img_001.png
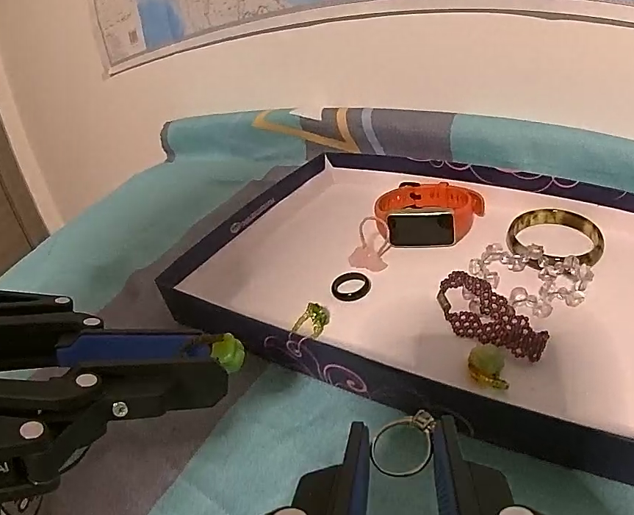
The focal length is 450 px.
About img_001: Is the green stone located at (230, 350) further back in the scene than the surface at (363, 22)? No
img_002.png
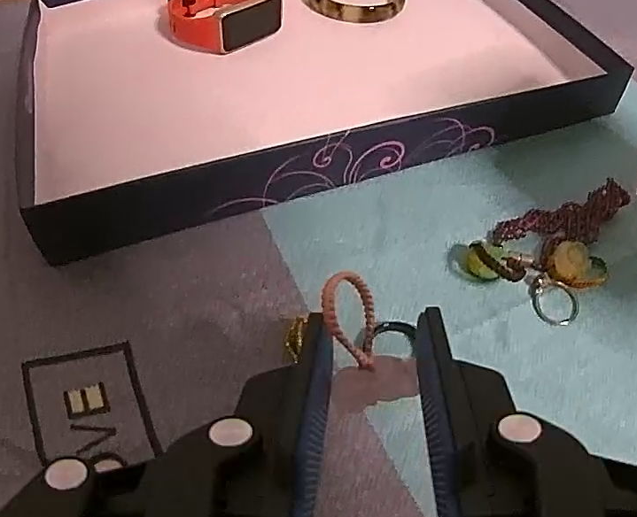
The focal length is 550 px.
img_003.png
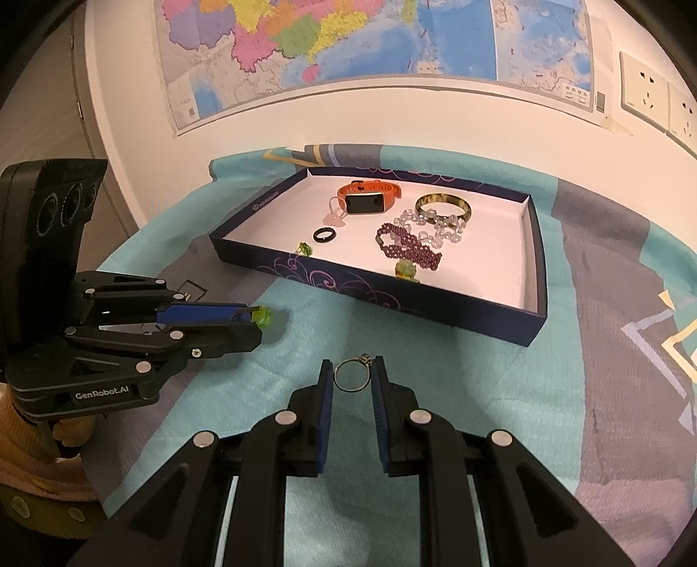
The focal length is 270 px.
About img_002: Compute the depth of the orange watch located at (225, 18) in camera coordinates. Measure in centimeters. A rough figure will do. 25 cm
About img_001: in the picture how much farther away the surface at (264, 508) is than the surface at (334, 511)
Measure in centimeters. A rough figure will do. 8 cm
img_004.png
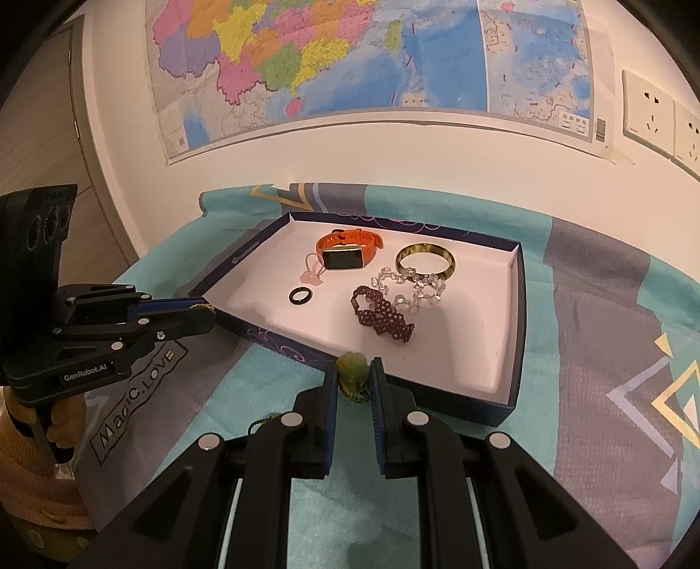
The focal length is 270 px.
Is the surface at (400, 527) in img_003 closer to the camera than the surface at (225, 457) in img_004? No
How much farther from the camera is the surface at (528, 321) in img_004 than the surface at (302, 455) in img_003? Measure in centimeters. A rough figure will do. 13 cm
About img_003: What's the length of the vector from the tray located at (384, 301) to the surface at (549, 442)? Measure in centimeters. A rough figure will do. 14 cm
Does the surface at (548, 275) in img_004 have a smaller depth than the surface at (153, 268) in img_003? Yes
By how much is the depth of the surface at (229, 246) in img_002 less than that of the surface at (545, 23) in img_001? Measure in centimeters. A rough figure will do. 8 cm
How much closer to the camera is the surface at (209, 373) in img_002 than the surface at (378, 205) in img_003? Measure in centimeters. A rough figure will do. 10 cm
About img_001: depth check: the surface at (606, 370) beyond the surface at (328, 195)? No
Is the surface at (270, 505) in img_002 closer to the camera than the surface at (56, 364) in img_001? Yes
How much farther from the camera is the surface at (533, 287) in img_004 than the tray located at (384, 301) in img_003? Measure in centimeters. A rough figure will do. 4 cm
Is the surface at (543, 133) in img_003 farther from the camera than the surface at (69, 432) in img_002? Yes
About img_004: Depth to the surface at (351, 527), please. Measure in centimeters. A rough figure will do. 11 cm
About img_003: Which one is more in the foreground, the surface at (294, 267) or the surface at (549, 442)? The surface at (549, 442)
